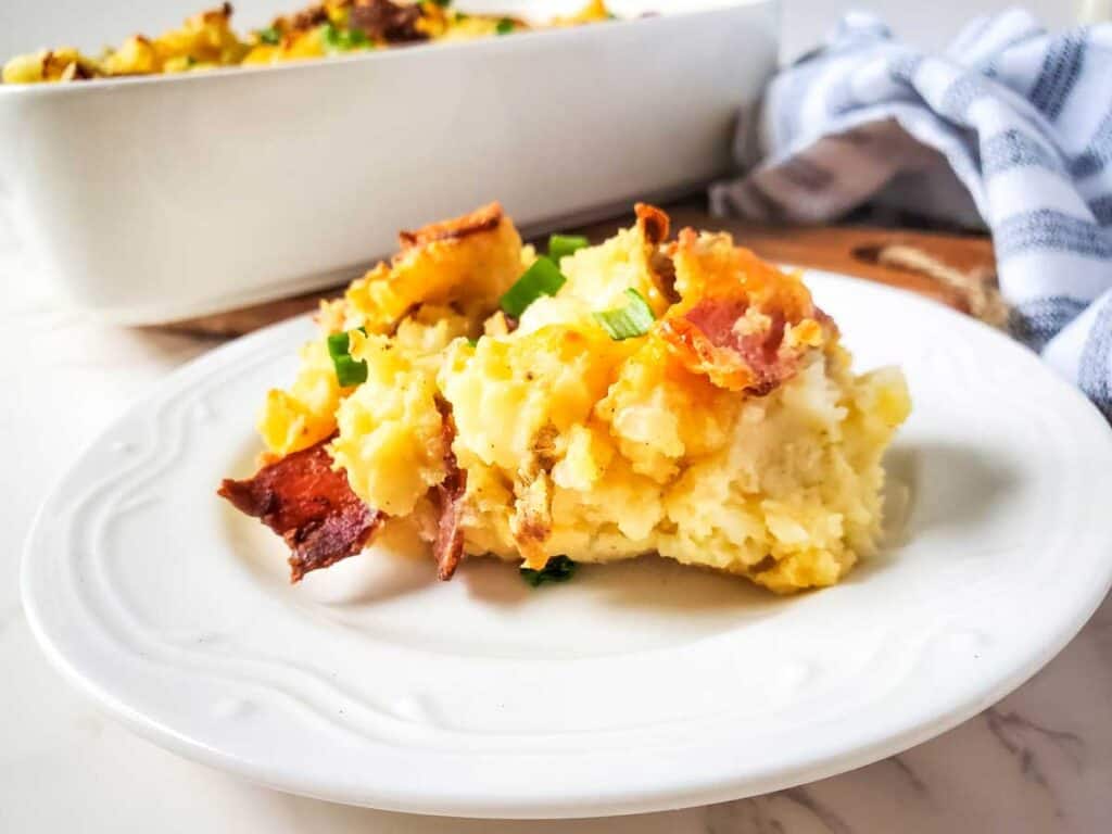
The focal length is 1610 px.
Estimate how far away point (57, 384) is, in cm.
43.1
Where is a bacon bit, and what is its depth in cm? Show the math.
Location: (449, 502)
Opposite edges: (446, 580), (449, 404)
Span in the image = √((449 - 446)² + (580 - 404)²) = 176 px
Physical span ≈ 3.3 cm
Depth = focal length × physical span / span in the image = 1610 × 3.3 / 176 = 30.2 cm
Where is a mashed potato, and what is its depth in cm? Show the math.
Location: (603, 406)
Opposite edges: (305, 357), (883, 451)
Span in the image = √((883 - 305)² + (451 - 357)²) = 586 px
Physical span ≈ 10.8 cm
Depth = focal length × physical span / span in the image = 1610 × 10.8 / 586 = 29.7 cm
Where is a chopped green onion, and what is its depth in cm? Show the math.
Location: (533, 286)
Opposite edges: (504, 311), (558, 267)
Span in the image = √((558 - 504)² + (311 - 267)²) = 70 px
Physical span ≈ 1.4 cm
Depth = focal length × physical span / span in the image = 1610 × 1.4 / 70 = 32.2 cm
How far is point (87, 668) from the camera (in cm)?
26.6
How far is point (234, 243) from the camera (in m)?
0.435
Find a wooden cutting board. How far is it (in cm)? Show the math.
Location: (821, 250)
Opposite edges: (174, 324), (987, 250)
Span in the image = √((987 - 174)² + (324 - 250)²) = 816 px
Physical span ≈ 23.0 cm
Depth = focal length × physical span / span in the image = 1610 × 23.0 / 816 = 45.4 cm
